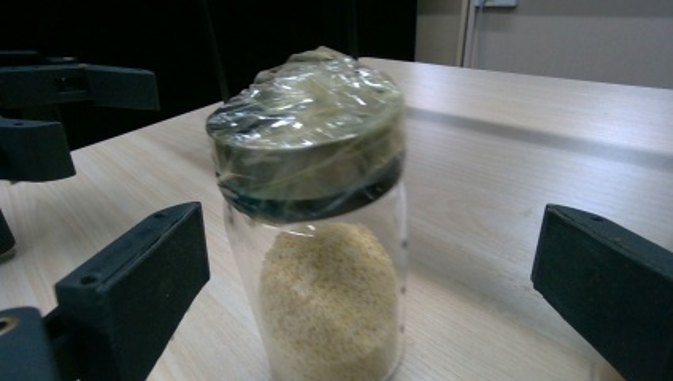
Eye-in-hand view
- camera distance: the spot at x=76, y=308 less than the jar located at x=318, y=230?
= yes
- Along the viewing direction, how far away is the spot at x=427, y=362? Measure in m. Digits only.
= 0.144
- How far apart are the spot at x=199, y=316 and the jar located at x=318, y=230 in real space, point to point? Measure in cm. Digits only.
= 11.9
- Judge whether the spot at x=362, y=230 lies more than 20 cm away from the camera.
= no
